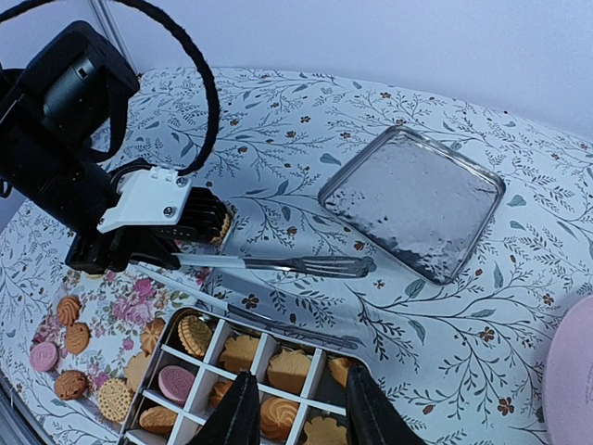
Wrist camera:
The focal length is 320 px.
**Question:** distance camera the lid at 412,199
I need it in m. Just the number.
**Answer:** 0.360

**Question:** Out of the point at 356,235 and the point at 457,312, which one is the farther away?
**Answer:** point at 356,235

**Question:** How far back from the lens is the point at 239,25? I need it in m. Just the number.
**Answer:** 0.530

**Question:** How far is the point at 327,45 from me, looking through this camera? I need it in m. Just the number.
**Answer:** 0.506

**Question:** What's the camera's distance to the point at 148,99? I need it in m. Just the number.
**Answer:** 0.599

